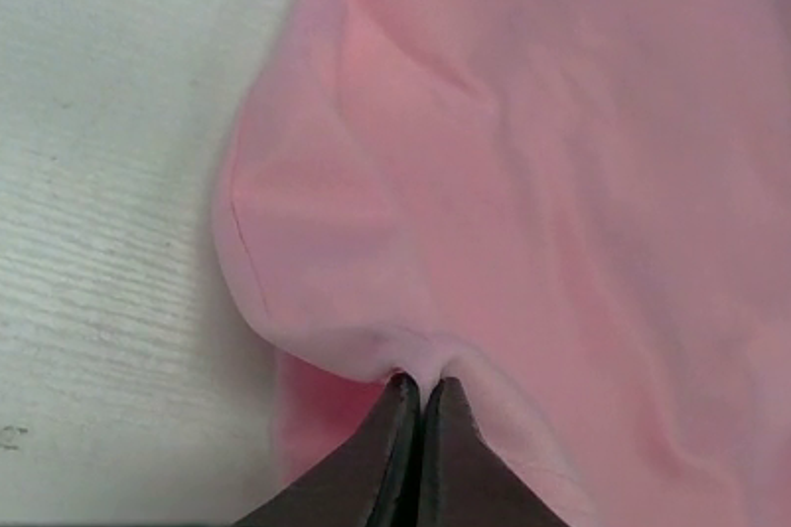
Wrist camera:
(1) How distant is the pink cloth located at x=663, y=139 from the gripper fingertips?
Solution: Distance from the fingertips to the pink cloth located at x=663, y=139: 175 mm.
